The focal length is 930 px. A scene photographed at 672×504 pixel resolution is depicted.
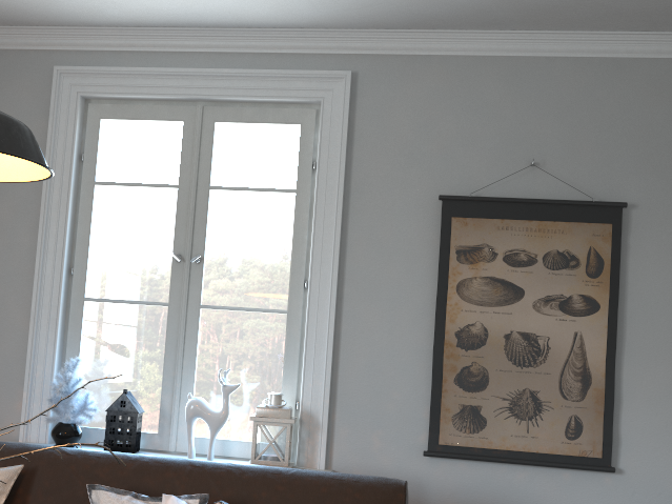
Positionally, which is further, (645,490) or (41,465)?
(645,490)

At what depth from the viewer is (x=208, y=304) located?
4.28 m

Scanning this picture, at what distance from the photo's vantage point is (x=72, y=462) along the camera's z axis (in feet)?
11.9

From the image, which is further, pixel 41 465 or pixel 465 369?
pixel 465 369

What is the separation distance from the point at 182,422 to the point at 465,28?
217 centimetres

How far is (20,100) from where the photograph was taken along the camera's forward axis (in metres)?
4.48

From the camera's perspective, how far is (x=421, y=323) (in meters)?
4.11

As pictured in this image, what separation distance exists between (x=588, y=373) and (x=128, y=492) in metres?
1.95

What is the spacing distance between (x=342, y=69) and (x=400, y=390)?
1.48 m

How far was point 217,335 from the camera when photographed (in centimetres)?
426

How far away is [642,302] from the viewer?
400 centimetres

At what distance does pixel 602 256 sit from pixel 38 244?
2549 millimetres

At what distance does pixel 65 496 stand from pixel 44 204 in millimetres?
1454

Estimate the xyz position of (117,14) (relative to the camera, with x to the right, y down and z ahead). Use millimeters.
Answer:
(-988, -1072, 4207)

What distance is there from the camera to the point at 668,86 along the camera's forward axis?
13.5ft

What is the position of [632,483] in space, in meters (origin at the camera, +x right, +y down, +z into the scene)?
(1.23, 0.97, 3.92)

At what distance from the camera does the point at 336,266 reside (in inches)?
163

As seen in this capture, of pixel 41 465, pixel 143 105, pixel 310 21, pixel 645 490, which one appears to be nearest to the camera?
pixel 41 465

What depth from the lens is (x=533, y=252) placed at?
4041 mm

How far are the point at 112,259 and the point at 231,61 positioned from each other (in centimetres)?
109

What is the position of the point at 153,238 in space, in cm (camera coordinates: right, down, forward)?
(-86, -6, 436)

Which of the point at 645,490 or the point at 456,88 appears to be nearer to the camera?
the point at 645,490

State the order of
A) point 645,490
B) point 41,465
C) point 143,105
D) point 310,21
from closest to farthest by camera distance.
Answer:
1. point 41,465
2. point 645,490
3. point 310,21
4. point 143,105
